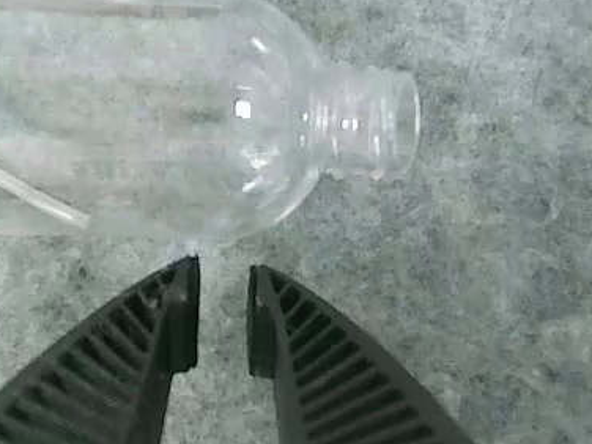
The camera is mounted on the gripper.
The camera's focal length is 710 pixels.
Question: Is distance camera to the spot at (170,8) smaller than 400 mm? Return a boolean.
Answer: True

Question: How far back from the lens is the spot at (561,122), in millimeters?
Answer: 148

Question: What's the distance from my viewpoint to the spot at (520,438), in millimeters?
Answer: 141

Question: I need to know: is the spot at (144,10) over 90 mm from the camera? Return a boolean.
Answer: True

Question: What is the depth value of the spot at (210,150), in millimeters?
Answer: 147

